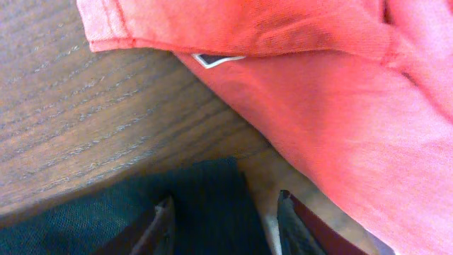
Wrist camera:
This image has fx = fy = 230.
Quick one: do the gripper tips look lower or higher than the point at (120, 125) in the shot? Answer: lower
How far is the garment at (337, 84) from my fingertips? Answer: 68 mm
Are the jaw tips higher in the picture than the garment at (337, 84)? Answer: no
